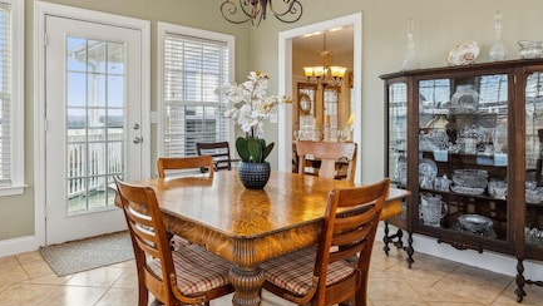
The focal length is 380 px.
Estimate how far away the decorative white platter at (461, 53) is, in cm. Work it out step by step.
Endpoints: (447, 53), (479, 53)
Physical size ≈ 24.1 cm
Size in pixels = 479 − 447 = 32 px
Distance from the camera = focal length × physical size / size in pixels = 380 × 24.1 / 32 = 286.2 cm
